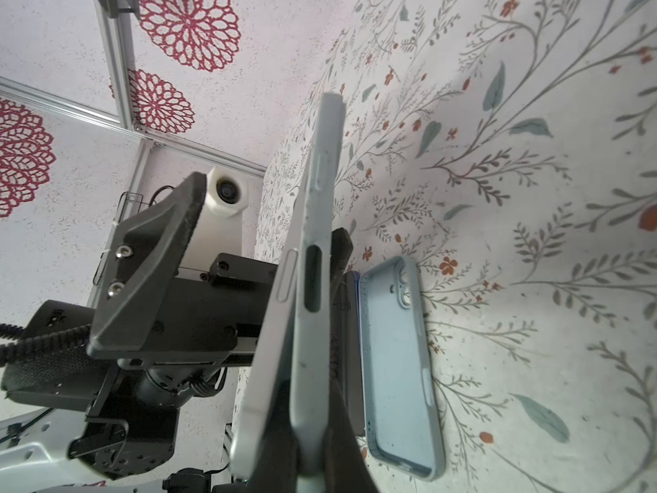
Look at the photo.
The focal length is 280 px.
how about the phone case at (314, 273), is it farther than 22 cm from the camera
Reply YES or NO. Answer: NO
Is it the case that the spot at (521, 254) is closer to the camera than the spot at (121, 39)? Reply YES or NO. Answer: YES
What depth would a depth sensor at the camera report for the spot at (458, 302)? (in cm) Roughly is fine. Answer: approximately 20 cm
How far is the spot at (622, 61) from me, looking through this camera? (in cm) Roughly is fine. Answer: approximately 14 cm
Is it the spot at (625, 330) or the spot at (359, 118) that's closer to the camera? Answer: the spot at (625, 330)
